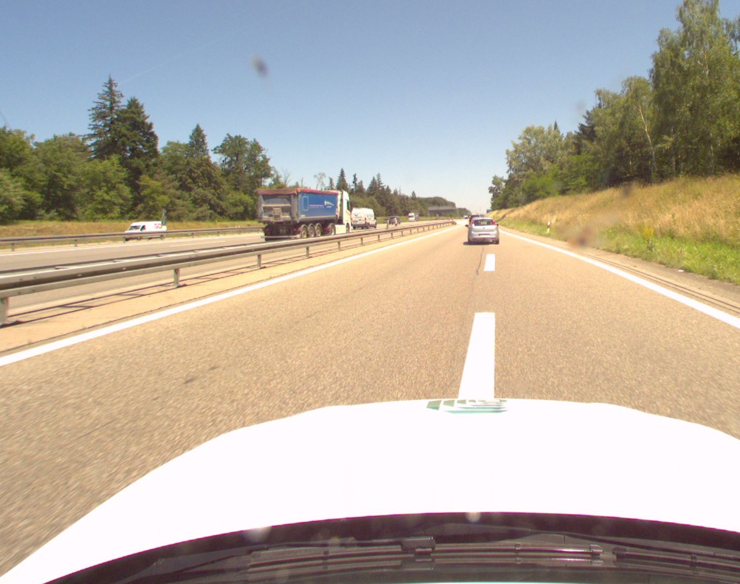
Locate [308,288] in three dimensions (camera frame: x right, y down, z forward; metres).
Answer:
(-1.24, -0.11, 11.37)

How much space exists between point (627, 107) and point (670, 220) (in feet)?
123

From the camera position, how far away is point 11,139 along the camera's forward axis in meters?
79.3

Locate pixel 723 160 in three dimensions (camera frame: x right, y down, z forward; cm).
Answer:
(2456, -867, 2971)

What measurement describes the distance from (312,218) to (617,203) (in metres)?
20.3

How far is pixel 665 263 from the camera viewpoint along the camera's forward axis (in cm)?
1272

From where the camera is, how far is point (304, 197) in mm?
31628

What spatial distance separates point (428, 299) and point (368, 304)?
1.19m

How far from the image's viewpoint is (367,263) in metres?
17.1

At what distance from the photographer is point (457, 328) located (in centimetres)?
679

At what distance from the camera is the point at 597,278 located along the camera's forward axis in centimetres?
1103

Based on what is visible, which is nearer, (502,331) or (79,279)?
(502,331)

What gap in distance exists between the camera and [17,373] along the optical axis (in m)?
5.94

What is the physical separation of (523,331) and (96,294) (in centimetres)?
937

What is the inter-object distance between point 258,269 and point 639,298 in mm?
11051

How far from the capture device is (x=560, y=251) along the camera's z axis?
19.4m

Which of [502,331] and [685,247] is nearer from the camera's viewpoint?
[502,331]

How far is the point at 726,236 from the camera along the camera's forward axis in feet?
42.9

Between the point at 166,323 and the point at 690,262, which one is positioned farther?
the point at 690,262

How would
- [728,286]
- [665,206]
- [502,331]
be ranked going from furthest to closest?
[665,206] > [728,286] > [502,331]

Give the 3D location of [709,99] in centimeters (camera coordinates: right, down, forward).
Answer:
(2503, -1372, 3112)

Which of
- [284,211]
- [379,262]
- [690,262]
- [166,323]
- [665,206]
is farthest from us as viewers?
[284,211]

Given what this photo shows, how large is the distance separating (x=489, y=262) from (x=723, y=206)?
8594 mm
